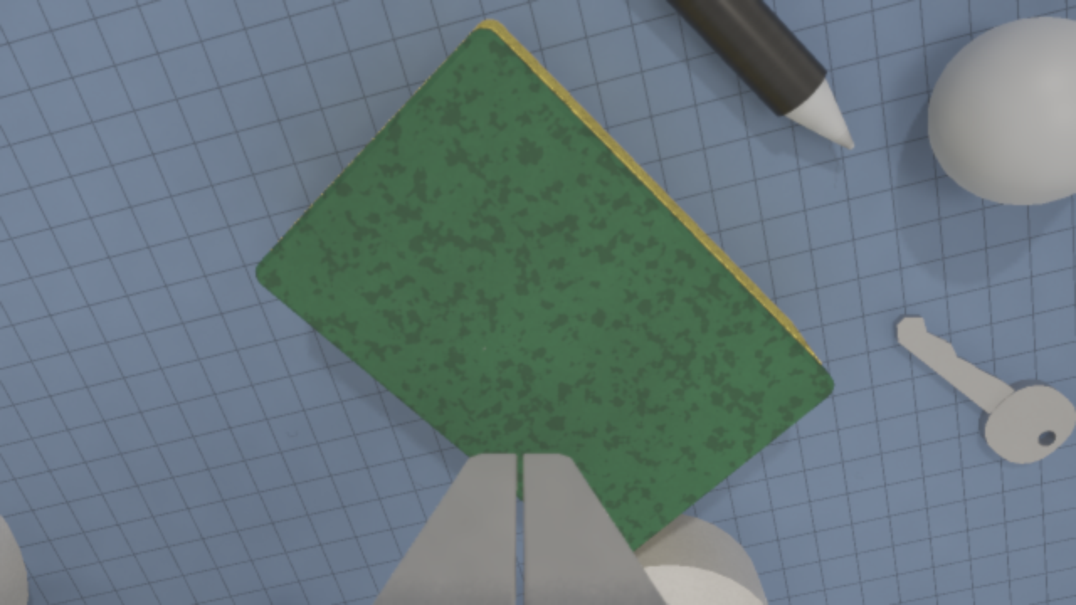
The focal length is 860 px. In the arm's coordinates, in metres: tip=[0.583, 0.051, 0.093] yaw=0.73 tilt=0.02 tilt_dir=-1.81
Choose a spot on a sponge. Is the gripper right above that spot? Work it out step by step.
Sponge: pixel (543, 293)
Spot straight below the gripper: (523, 313)
Gap right in the image ≈ 0.003 m
Gap up in the image ≈ 0.004 m
Image right, in the arm's axes = (cos(yaw), sin(yaw)) = (cos(0.73), sin(0.73)) = (0.745, 0.667)
Image up, in the arm's axes = (-sin(yaw), cos(yaw)) = (-0.667, 0.745)
Move = gap right * image right + gap up * image up = 0.003 * (0.745, 0.667) + 0.004 * (-0.667, 0.745) = (0.000, 0.005) m
Goal = tip + move = (0.583, 0.051) + (0.000, 0.005) = (0.583, 0.056) m
Length of the move = sqrt(0.000^2 + 0.005^2) = 0.005 m
Lined up (within 0.02 m)? 0.005 < 0.02, so yes
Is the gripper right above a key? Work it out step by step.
Key: pixel (1001, 402)
Spot straight below the gripper: (523, 313)
Gap right in the image ≈ 0.103 m
Gap up in the image ≈ -0.030 m
Image right, in the arm's axes = (cos(yaw), sin(yaw)) = (cos(0.73), sin(0.73)) = (0.745, 0.667)
Image up, in the arm's axes = (-sin(yaw), cos(yaw)) = (-0.667, 0.745)
Move = gap right * image right + gap up * image up = 0.103 * (0.745, 0.667) + (-0.030) * (-0.667, 0.745) = (0.097, 0.046) m
Goal = tip + move = (0.583, 0.051) + (0.097, 0.046) = (0.680, 0.097) m
Length of the move = sqrt(0.097^2 + 0.046^2) = 0.107 m
Lined up (within 0.02 m)? 0.107 >= 0.02, so no
